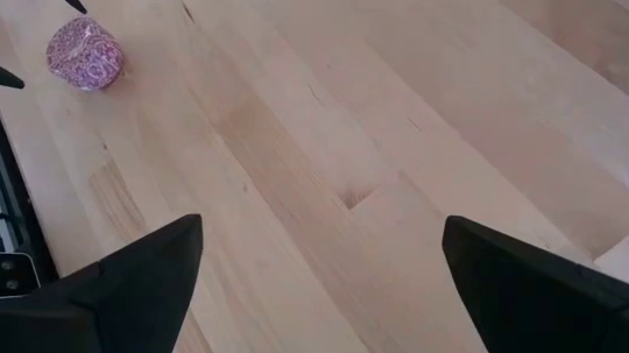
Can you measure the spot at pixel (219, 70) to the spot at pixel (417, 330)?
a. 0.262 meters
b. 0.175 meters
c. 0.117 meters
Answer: a
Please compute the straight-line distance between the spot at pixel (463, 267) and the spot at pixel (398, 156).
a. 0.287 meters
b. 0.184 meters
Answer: b
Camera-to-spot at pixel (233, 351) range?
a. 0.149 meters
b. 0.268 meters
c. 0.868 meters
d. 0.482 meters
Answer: b
